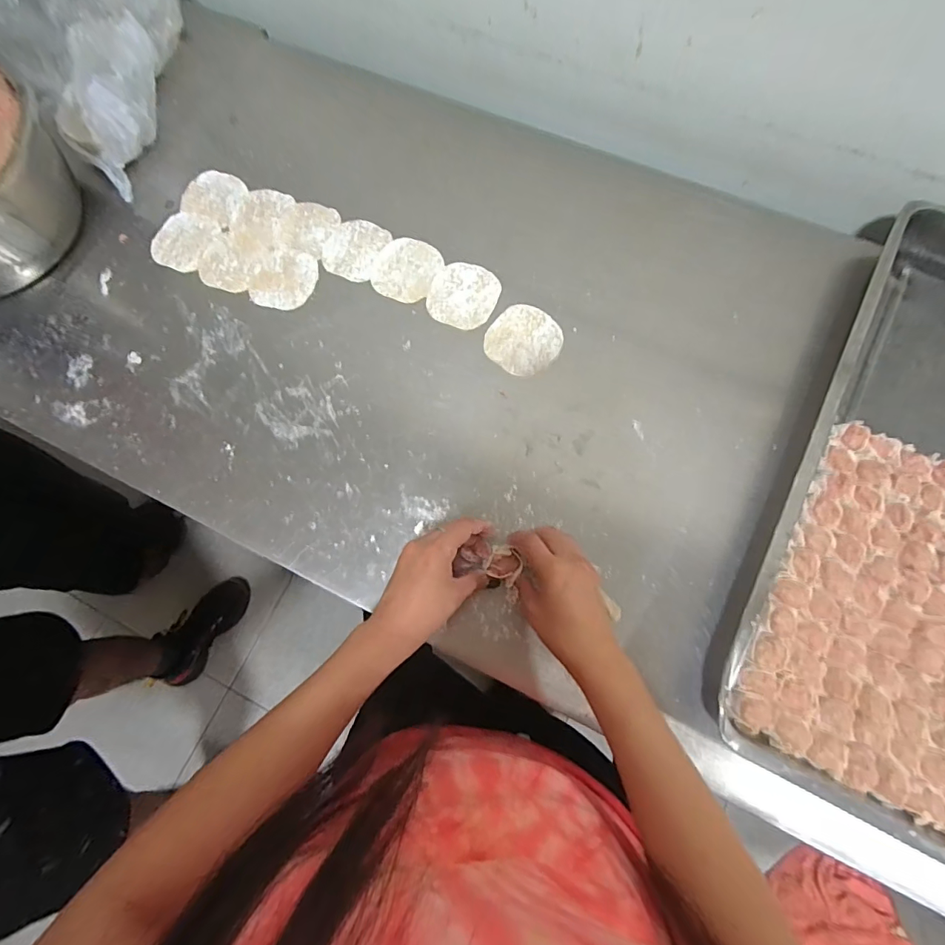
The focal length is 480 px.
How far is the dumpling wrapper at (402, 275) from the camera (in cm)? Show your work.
Edges: (421, 241), (389, 298)
Real size ≈ 7.8 cm
Size in the image = √((421 − 389)² + (298 − 241)²) = 65 px
Distance = focal length × real size / size in the image = 480 × 7.8 / 65 = 57.6 cm
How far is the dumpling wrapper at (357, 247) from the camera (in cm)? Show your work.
Edges: (369, 222), (338, 276)
Real size ≈ 7.5 cm
Size in the image = √((369 − 338)² + (276 − 222)²) = 62 px
Distance = focal length × real size / size in the image = 480 × 7.5 / 62 = 58.1 cm
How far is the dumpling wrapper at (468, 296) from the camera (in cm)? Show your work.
Edges: (431, 283), (495, 307)
Real size ≈ 7.9 cm
Size in the image = √((495 − 431)² + (307 − 283)²) = 68 px
Distance = focal length × real size / size in the image = 480 × 7.9 / 68 = 55.8 cm
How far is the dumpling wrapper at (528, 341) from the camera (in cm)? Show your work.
Edges: (495, 319), (553, 362)
Real size ≈ 8.1 cm
Size in the image = √((553 − 495)² + (362 − 319)²) = 72 px
Distance = focal length × real size / size in the image = 480 × 8.1 / 72 = 54.0 cm
